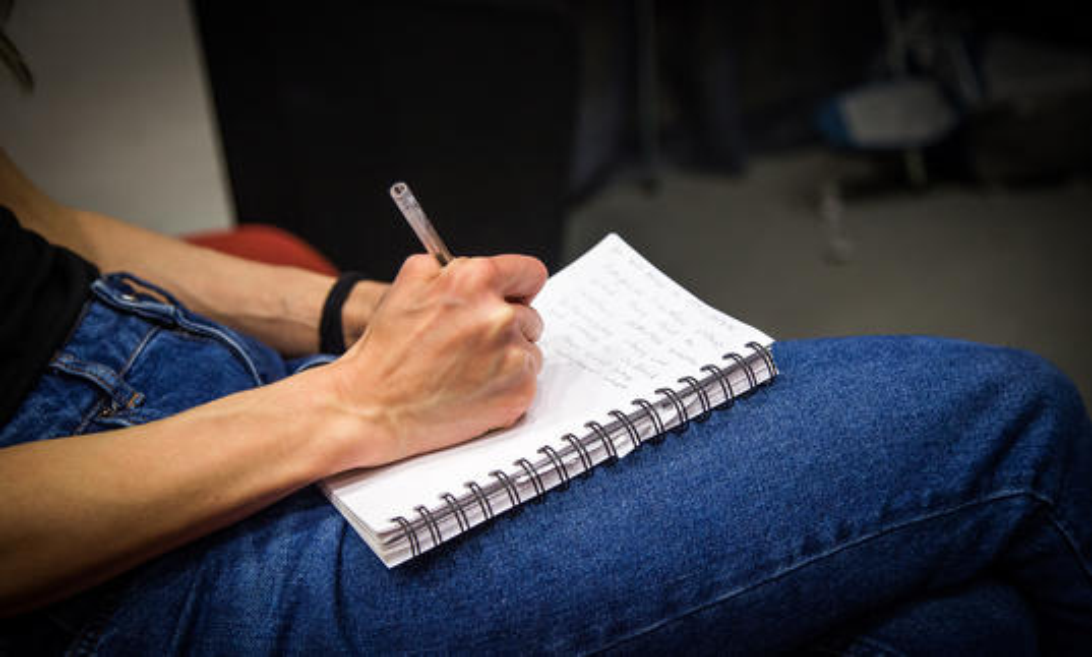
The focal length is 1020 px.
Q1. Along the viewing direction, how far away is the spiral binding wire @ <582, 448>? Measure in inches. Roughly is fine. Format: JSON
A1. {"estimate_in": 19}

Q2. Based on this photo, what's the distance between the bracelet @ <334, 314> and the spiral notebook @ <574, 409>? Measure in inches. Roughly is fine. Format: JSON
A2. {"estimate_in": 8}

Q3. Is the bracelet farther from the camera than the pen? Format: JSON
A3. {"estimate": true}

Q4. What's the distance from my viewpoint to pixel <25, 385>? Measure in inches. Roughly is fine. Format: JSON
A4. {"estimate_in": 19}

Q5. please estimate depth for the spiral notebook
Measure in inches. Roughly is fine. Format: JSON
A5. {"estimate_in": 19}

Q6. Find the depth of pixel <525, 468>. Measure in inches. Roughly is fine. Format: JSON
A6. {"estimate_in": 18}

